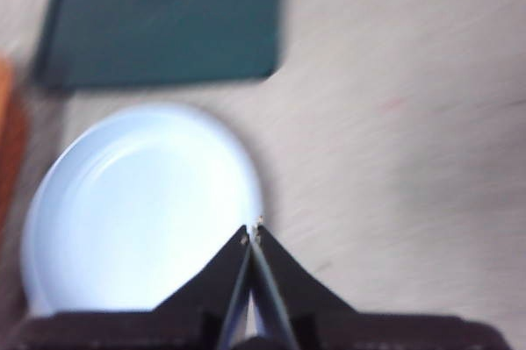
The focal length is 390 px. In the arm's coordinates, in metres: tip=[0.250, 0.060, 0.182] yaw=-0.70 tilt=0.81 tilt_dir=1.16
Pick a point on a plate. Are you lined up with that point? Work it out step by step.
Plate: pixel (140, 207)
Spot straight below the gripper: (321, 295)
Offset right in the picture ~ -0.153 m
Offset up in the picture ~ 0.074 m
Picture right, in the arm's axes = (cos(yaw), sin(yaw)) = (cos(-0.70), sin(-0.70)) = (0.765, -0.644)
Picture up, in the arm's axes = (-sin(yaw), cos(yaw)) = (0.644, 0.765)
Move = offset right * picture right + offset up * picture up = -0.153 * (0.765, -0.644) + 0.074 * (0.644, 0.765) = (-0.069, 0.155) m
Target = tip + move = (0.250, 0.060) + (-0.069, 0.155) = (0.181, 0.215) m
Distance to move = sqrt((-0.069)**2 + 0.155**2) = 0.170 m
Lined up (within 0.02 m)? 0.170 >= 0.02, so no
